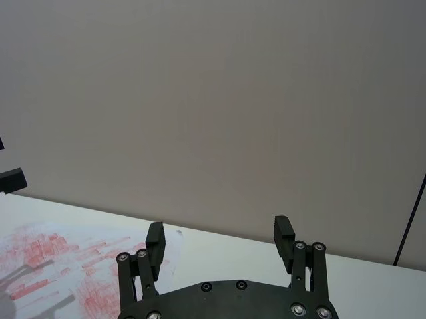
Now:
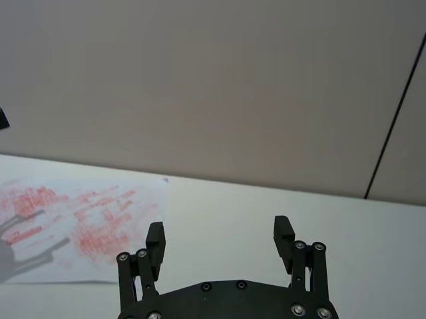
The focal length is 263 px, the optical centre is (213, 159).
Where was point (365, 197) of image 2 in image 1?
[394, 264]
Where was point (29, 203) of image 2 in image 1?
[39, 252]
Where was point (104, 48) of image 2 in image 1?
[126, 102]
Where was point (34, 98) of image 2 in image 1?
[57, 144]
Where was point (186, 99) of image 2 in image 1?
[204, 152]
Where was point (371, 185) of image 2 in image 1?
[400, 252]
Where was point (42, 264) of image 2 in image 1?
out of view
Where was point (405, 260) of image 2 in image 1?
out of view
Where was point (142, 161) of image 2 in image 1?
[156, 211]
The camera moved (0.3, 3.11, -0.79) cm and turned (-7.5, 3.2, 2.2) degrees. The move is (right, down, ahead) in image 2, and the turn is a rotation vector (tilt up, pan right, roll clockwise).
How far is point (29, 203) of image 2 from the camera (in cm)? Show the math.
In image 1: (39, 252)
Lens distortion: small
Corrected for the turn = (39, 252) rotated by (7.5, -3.2, -2.2) degrees = (28, 224)
Shift in y = 224 − 203 = 21 px
Pixels from centre = 224 − 159 = 65 px
Depth = (focal length × move down − pixels from centre × move ahead) ÷ shift = (263 × 3.11 − 65 × (-0.79)) ÷ 21 = (817.93 − (-51.35)) ÷ 21 = 869.28 ÷ 21 = 41.4 cm
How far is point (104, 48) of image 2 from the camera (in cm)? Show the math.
In image 1: (126, 102)
Lens distortion: small
Corrected for the turn = (126, 102) rotated by (7.5, -3.2, -2.2) degrees = (103, 67)
Shift in y = 67 − 48 = 19 px
Pixels from centre = 67 − 159 = -92 px
Depth = (focal length × move down − pixels from centre × move ahead) ÷ shift = (263 × 3.11 − (-92) × (-0.79)) ÷ 19 = (817.93 − 72.68) ÷ 19 = 745.25 ÷ 19 = 39.2 cm
